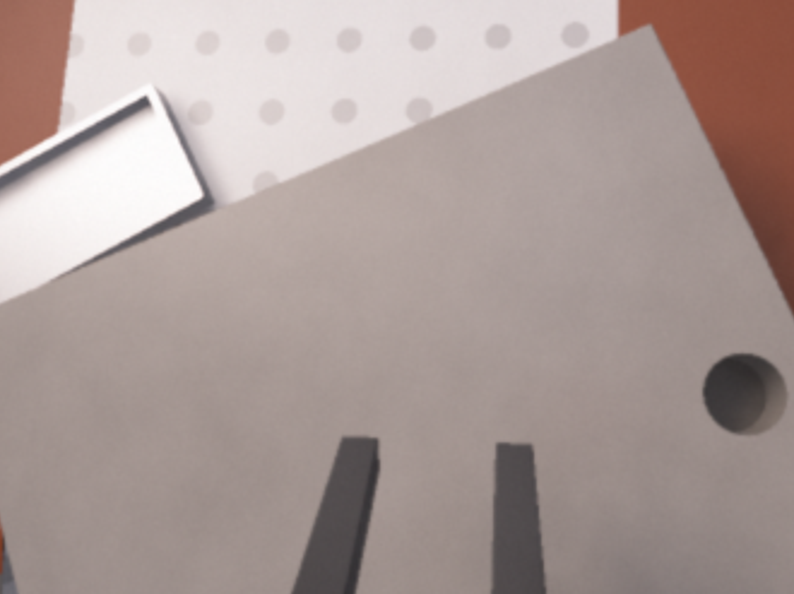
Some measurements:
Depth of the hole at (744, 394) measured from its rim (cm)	2.4
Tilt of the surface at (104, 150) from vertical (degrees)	90
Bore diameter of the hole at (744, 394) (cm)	2.1
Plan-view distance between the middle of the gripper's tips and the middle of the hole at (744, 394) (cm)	7.2
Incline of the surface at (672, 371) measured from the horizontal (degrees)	0
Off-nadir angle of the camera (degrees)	15
